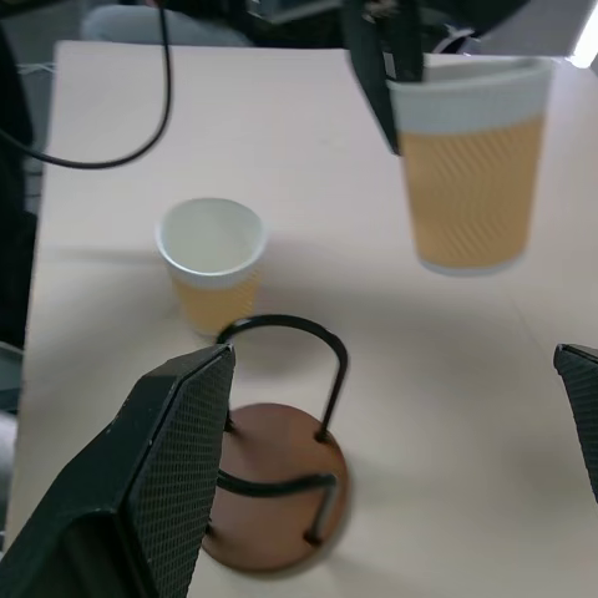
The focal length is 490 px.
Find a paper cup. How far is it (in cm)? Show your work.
Location: (469, 123)
Edges: (405, 177), (538, 156)
Size in the image = √((538 - 405)² + (177 - 156)²) = 135 px
Physical size ≈ 5.7 cm
Distance = focal length × physical size / size in the image = 490 × 5.7 / 135 = 20.7 cm
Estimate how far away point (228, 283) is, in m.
0.327
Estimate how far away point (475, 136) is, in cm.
19.3
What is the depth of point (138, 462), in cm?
6.2
